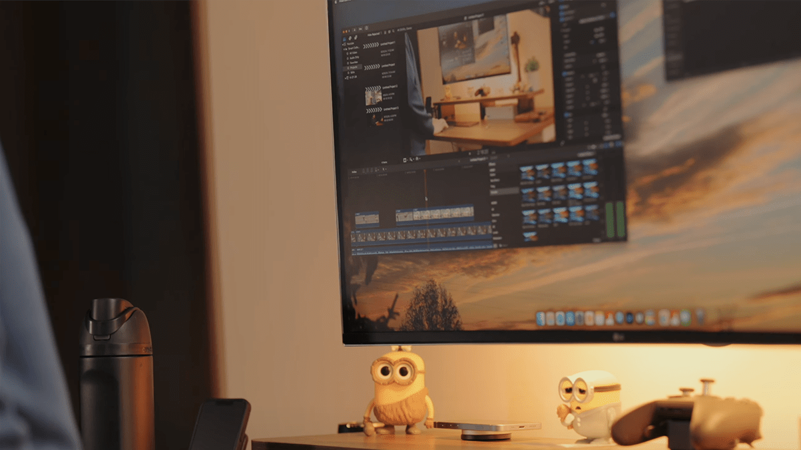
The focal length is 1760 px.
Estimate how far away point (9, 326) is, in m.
1.30
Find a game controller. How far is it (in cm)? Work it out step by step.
Position in the image: (692, 422)
Endpoints: (613, 425), (762, 418)
Size in pixels = sqrt((762 - 613)**2 + (425 - 418)**2) = 149 px
Physical size ~ 14.0 cm
Depth = focal length * physical size / size in pixels = 1760 * 14.0 / 149 = 165.4 cm
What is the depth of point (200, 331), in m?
2.40
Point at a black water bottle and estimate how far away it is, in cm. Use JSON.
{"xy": [118, 413], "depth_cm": 184.1}
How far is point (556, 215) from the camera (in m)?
1.76
